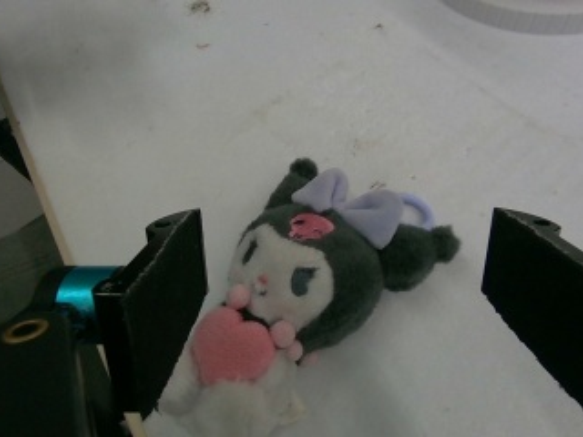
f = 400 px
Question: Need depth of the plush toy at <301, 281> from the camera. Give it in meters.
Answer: 0.145 m or so.

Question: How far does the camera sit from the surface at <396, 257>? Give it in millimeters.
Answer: Estimated at 162 mm.

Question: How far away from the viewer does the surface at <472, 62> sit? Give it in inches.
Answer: Roughly 10.1 in from the viewpoint.

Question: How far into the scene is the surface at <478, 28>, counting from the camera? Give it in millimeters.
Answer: About 274 mm from the camera.

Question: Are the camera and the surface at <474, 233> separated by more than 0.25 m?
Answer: nope

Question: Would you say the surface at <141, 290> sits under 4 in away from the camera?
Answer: yep

